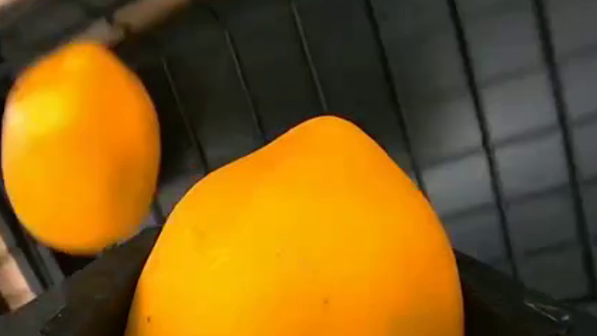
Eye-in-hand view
gripper lateral delta to the smooth orange lemon at (81, 143) = Left: 63 millimetres.
the smooth orange lemon at (81, 143) forward separation from the gripper tips along the gripper's pointing direction = 54 millimetres.
